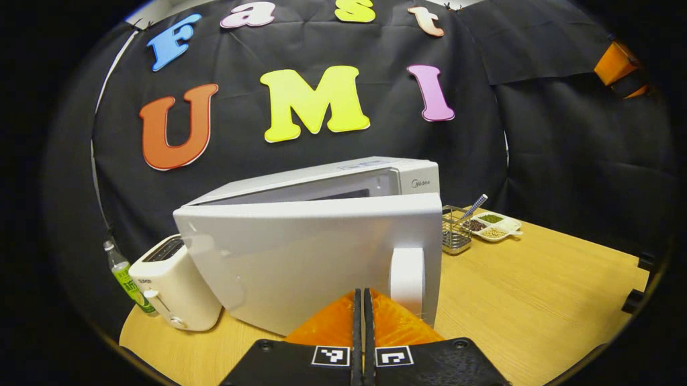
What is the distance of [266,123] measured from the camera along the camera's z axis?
2.008 ft

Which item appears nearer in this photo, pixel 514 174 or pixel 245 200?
pixel 245 200

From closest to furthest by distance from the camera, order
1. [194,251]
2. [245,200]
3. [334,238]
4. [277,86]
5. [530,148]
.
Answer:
[334,238]
[194,251]
[245,200]
[277,86]
[530,148]

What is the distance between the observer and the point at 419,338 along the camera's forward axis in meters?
0.073

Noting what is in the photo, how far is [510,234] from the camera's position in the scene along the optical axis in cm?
42.1

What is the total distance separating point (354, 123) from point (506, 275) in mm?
662

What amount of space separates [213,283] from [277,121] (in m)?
0.553

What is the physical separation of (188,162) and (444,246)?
0.763m

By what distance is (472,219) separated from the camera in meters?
0.541

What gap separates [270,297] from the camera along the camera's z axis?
0.202 meters

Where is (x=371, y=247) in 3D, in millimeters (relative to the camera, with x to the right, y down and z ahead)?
(19, 44, 147)

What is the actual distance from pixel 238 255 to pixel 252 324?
0.614ft

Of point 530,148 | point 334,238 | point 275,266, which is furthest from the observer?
point 530,148

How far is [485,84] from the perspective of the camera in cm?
74.2

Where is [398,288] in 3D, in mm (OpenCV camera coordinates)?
(34, 70, 121)

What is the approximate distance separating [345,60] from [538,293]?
938mm

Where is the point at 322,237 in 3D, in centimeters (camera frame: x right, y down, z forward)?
(-1.6, 3.7, 15.3)

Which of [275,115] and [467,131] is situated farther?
[467,131]

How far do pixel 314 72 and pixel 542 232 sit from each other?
0.919 metres

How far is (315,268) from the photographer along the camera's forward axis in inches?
6.54

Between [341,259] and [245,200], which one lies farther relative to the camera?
[245,200]

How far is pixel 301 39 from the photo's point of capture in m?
0.590

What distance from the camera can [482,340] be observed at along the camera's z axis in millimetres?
177
